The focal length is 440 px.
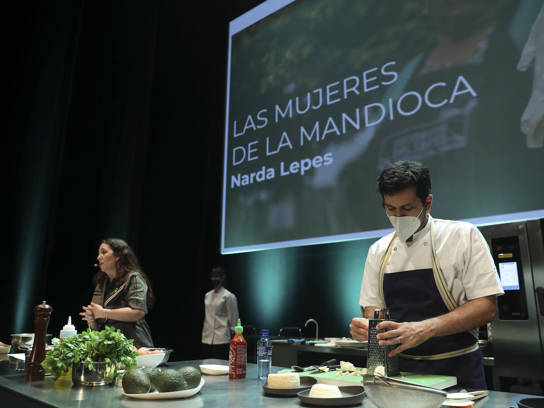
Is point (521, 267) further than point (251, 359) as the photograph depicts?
No

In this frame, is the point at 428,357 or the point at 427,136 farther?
the point at 427,136

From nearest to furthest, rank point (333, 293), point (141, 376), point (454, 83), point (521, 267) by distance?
point (141, 376) → point (521, 267) → point (454, 83) → point (333, 293)

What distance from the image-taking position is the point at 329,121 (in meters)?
3.71

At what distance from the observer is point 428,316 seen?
1.53 m

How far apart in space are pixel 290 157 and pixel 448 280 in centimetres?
253

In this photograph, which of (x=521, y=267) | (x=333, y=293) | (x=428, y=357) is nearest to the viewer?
(x=428, y=357)

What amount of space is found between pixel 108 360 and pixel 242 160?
10.6ft

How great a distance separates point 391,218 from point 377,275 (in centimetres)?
24

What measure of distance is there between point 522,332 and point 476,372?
129cm

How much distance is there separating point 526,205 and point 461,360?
5.24ft

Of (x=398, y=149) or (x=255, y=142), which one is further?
(x=255, y=142)

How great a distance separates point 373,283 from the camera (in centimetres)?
176

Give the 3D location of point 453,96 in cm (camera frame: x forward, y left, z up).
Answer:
(301, -123, 73)

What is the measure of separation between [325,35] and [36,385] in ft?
11.5

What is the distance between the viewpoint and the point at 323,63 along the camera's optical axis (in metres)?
3.87

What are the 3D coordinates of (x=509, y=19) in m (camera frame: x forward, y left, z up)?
(2.85, -1.52, 1.18)

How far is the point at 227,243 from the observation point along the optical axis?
14.3 feet

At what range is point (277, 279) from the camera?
4.42 metres

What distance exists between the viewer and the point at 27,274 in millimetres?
3992

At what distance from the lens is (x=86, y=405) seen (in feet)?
3.41

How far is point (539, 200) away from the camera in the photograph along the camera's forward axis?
2.62 meters

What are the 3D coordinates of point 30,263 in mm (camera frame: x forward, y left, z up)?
(4009, 2181, -536)
